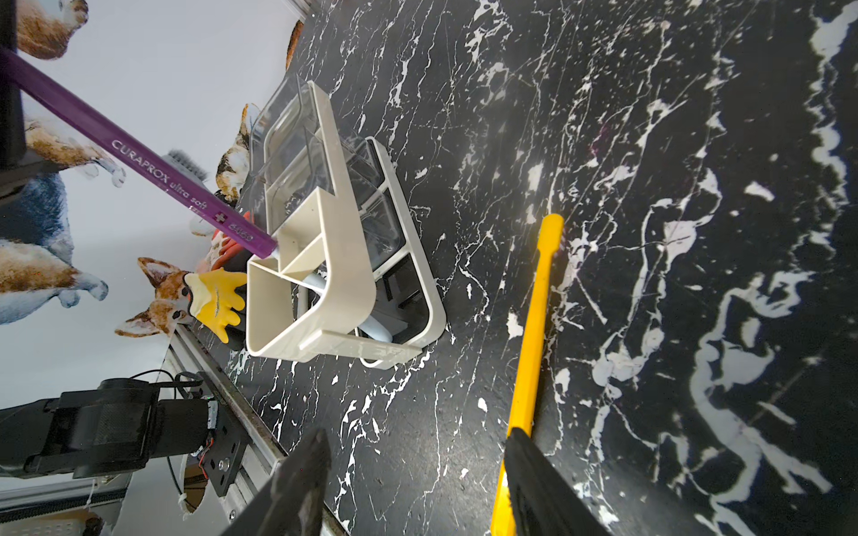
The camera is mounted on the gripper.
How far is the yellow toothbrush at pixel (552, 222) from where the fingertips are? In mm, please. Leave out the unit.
149
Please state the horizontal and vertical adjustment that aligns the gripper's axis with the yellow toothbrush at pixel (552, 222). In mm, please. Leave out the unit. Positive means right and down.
(84, -29)
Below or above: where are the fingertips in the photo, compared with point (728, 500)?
above
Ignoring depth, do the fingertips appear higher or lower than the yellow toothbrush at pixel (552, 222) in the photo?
lower
